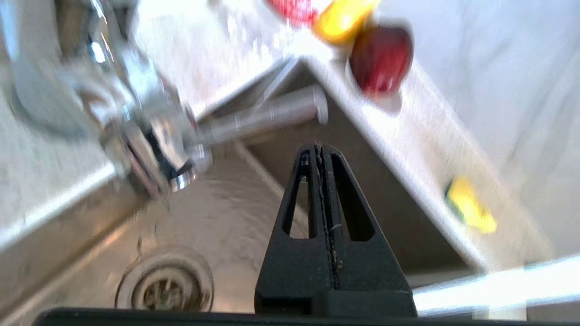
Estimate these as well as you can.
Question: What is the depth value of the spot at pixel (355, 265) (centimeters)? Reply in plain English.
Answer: Roughly 7.3 cm from the viewpoint.

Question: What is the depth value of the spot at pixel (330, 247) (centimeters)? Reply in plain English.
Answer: Roughly 8.1 cm from the viewpoint.

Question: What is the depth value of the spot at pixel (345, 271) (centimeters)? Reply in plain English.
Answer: Roughly 7.1 cm from the viewpoint.

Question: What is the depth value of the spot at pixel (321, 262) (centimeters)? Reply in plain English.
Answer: Roughly 7.3 cm from the viewpoint.

